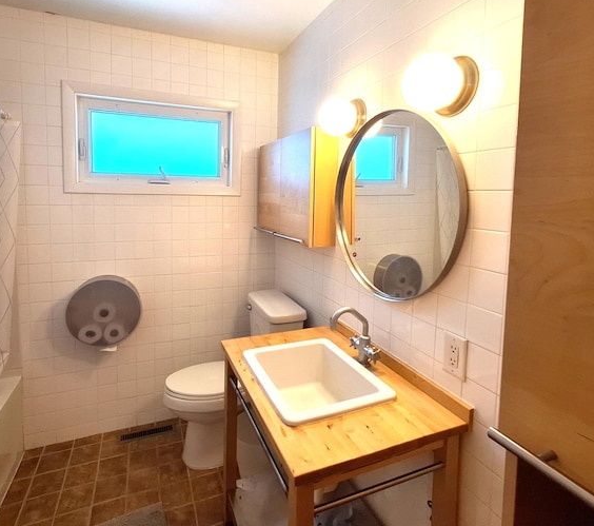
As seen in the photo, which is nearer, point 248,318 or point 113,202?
point 113,202

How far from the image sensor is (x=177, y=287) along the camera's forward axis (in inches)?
90.9

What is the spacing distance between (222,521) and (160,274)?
129cm

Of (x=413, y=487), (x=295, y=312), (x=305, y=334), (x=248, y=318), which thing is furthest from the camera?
(x=248, y=318)

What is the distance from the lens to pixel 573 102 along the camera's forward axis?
0.60 metres

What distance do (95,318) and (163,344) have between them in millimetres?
451

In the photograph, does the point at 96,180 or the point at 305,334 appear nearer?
the point at 305,334

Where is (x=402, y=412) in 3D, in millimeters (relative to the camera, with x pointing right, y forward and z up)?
(313, 1170, -444)

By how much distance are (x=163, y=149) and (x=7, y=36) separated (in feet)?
2.89

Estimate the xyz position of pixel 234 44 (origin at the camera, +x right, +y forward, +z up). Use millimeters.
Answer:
(-372, 2208, 1287)

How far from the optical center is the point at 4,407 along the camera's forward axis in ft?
5.95

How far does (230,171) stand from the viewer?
7.69 feet

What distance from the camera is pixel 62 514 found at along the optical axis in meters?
1.70

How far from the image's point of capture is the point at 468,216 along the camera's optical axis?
3.67 feet

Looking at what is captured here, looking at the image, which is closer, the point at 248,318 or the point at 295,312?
the point at 295,312

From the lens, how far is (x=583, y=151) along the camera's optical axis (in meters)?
0.59

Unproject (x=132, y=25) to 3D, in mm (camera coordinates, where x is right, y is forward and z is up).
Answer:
(-884, 1979, 1269)

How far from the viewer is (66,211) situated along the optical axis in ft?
6.59

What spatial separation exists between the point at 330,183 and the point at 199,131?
107cm

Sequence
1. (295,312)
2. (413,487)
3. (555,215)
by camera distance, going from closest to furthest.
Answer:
(555,215), (413,487), (295,312)

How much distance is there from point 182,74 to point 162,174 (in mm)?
583

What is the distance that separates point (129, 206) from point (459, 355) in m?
1.83

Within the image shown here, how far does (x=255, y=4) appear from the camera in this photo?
1774mm
